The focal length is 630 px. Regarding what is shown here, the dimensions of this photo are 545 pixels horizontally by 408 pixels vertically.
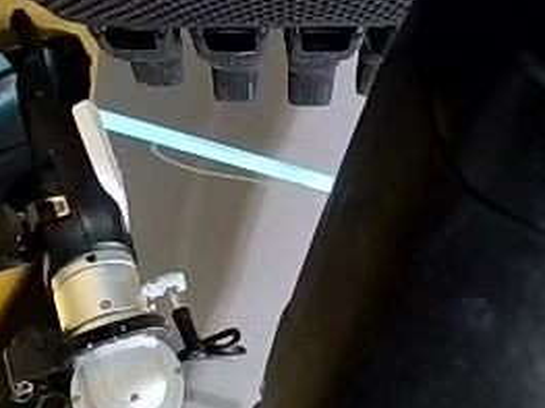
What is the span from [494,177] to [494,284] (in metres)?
0.01

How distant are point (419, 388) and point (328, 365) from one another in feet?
0.04

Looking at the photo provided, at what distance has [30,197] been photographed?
389 mm

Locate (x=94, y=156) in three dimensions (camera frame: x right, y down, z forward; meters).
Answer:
(-0.110, -0.030, 0.390)

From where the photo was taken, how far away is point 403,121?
65mm

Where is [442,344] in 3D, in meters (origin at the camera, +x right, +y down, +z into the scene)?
(0.018, 0.015, 0.069)

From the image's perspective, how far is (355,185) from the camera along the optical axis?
0.236 ft

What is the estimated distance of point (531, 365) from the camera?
0.07m

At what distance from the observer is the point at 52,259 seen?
370 millimetres

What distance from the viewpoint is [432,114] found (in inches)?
2.43

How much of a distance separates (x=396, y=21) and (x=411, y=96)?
0.04 meters

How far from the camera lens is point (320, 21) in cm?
10.7

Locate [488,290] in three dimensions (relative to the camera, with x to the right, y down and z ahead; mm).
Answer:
(22, 9, 65)

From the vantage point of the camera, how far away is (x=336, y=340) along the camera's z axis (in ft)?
0.25

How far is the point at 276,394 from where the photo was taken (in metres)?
0.09
